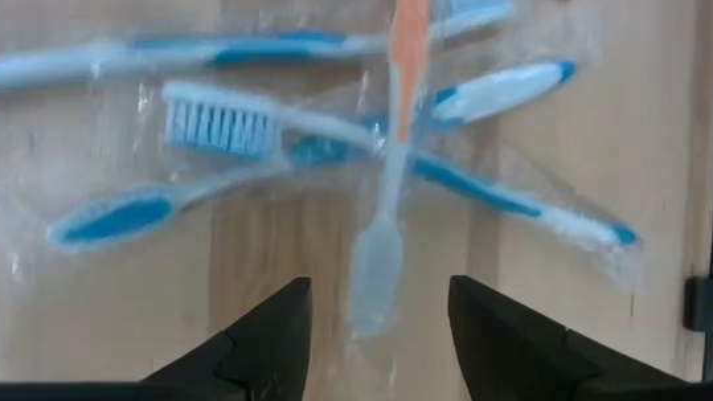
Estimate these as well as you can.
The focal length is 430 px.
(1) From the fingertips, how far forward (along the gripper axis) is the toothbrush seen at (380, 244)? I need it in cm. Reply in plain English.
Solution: 3.5 centimetres in the pointing direction.
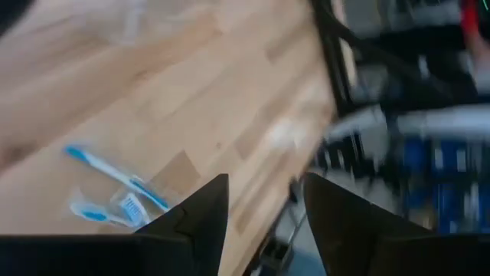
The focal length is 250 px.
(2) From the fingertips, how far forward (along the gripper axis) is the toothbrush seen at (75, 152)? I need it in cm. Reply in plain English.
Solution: 10.3 centimetres in the pointing direction.
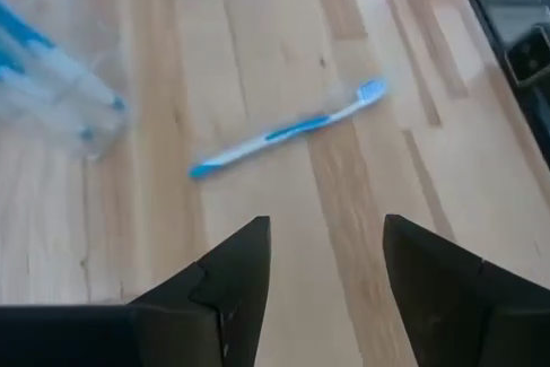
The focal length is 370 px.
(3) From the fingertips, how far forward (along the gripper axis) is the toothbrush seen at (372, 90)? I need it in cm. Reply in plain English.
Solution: 23.7 centimetres in the pointing direction.
